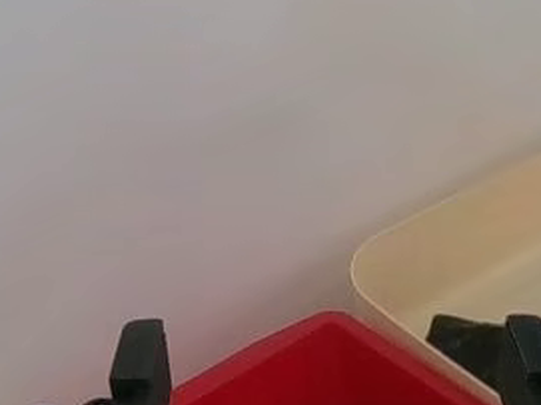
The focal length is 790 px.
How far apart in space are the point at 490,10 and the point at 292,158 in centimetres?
17.9

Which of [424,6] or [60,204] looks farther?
[424,6]

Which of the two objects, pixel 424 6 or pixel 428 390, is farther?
pixel 424 6

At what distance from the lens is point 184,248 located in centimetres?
43.0

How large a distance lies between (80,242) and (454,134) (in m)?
0.277

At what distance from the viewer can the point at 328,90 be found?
1.507 ft

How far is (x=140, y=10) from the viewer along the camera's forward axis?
0.370 metres

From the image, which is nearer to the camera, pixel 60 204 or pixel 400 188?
pixel 60 204

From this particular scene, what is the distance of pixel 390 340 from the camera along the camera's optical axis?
422 millimetres

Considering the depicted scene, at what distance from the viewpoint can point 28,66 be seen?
346 mm

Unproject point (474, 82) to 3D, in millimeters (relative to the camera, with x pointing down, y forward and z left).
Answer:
(-82, 539, -140)

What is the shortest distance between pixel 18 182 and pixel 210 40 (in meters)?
0.116

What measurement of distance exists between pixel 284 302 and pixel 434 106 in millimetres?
163

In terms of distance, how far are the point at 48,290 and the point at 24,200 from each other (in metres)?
0.049

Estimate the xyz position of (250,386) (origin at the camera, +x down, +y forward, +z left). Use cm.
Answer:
(9.8, 41.2, 1.0)

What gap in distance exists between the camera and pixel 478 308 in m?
0.554

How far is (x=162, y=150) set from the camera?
0.401 m

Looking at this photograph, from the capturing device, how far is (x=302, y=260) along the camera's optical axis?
492 mm

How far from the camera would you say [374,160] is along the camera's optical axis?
19.82 inches

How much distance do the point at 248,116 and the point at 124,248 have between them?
0.096 metres

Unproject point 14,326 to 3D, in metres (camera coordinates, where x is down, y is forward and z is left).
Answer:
(0.060, 0.380, 0.121)
